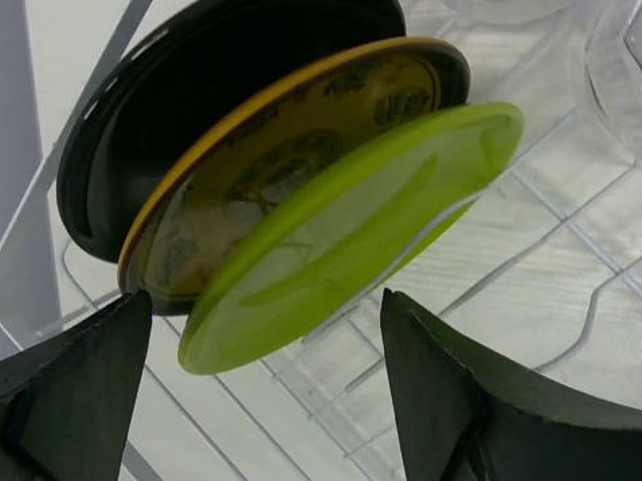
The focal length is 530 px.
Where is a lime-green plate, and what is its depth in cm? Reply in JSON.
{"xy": [345, 226], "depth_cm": 16.6}
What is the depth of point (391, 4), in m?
0.165
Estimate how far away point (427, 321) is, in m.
0.115
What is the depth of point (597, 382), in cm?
24.7
